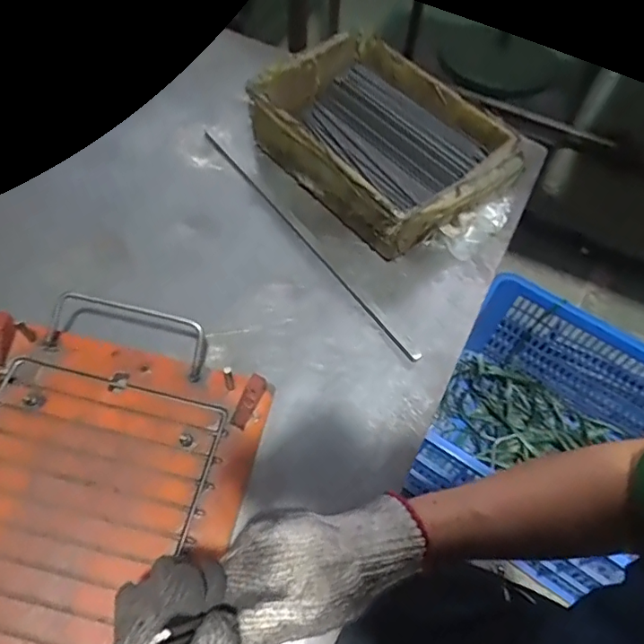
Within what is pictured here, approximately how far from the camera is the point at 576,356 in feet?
3.70

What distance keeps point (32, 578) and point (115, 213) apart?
1.125ft

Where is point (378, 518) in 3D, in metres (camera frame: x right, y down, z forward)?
(0.035, 0.122, 0.326)

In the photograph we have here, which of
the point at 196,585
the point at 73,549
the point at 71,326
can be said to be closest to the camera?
the point at 196,585

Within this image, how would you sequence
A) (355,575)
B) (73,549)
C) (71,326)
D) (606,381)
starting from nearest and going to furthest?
1. (355,575)
2. (73,549)
3. (71,326)
4. (606,381)

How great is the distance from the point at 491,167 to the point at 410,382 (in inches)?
8.98

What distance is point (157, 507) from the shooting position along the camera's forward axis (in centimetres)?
39.4

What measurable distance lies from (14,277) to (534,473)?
490 mm

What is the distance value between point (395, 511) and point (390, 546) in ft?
0.08

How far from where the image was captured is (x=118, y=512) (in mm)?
390

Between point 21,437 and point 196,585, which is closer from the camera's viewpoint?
point 196,585

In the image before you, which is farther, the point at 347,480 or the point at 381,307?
the point at 381,307

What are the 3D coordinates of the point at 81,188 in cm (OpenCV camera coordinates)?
(-24.9, -13.8, 54.5)

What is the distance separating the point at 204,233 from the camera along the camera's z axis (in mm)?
550

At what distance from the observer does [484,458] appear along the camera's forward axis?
1.14 metres

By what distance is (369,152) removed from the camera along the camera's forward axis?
0.60 meters

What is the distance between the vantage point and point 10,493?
1.270 feet

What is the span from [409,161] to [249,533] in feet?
1.45

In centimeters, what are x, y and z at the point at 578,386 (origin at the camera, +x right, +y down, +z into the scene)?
(57.0, 14.2, 117.1)

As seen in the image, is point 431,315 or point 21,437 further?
point 431,315

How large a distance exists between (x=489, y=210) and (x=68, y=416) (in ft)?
1.48

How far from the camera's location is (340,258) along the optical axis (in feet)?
1.76

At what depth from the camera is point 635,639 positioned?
0.804 feet
